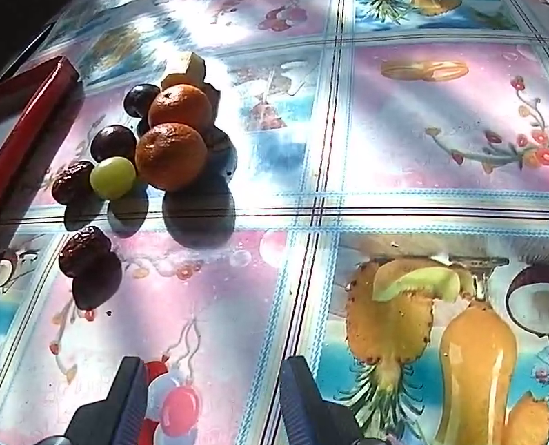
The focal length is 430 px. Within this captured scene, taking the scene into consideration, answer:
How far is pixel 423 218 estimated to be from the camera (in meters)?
0.171

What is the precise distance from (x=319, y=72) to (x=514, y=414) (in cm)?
21.5

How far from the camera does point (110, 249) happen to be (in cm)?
20.8

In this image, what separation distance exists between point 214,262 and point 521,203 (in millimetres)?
139

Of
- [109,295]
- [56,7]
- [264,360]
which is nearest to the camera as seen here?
[264,360]

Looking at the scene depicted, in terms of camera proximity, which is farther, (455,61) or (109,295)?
(455,61)

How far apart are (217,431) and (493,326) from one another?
0.106 m

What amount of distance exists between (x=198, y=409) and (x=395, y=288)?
0.282 feet

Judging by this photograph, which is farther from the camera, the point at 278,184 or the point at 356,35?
the point at 356,35

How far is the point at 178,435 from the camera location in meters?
0.138

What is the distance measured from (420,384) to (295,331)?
0.166ft

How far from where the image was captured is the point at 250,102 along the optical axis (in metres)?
0.253

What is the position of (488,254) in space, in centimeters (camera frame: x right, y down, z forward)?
(8.5, 1.1, 15.3)

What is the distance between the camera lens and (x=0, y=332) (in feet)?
0.633

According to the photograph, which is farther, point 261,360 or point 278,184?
point 278,184

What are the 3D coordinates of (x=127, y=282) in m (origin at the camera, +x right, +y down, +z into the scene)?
(-0.069, 0.028, 0.191)

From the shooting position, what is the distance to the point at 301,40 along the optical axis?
11.27 inches

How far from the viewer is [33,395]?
162mm

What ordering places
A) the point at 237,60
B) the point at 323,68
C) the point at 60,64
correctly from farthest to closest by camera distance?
1. the point at 60,64
2. the point at 237,60
3. the point at 323,68

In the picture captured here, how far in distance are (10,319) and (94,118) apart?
0.175 m

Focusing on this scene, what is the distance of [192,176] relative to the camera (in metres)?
0.207

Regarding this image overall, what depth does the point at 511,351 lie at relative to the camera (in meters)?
0.127

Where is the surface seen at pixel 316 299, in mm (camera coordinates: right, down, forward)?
(17, 29, 161)
